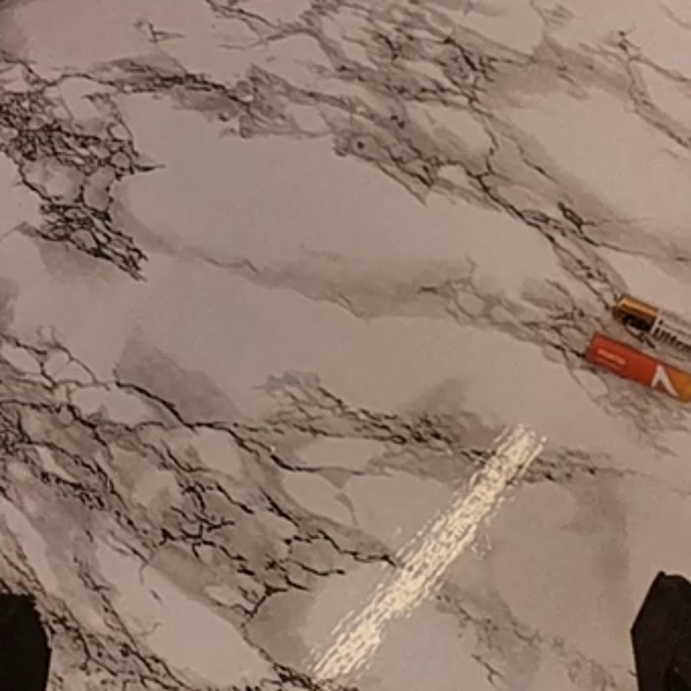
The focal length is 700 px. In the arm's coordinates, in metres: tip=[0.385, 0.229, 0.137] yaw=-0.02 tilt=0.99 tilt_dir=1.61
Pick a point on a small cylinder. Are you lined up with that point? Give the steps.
Small cylinder: at (665, 329)
Going straight down, the gripper lands at: (374, 645)
Error right in the picture ≈ 0.112 m
Error up in the picture ≈ 0.102 m
Picture right, in the arm's axes = (cos(yaw), sin(yaw)) = (cos(-0.02), sin(-0.02)) = (1.000, -0.020)
Picture up, in the arm's axes = (-sin(yaw), cos(yaw)) = (0.020, 1.000)
Move = error right × picture right + error up × picture up = 0.112 × (1.000, -0.020) + 0.102 × (0.020, 1.000) = (0.114, 0.100) m
Goal = tip + move = (0.385, 0.229) + (0.114, 0.100) = (0.499, 0.329) m
Length of the move = √(0.114² + 0.100²) = 0.152 m
Lined up (within 0.02 m)? 0.152 ≥ 0.02, so no
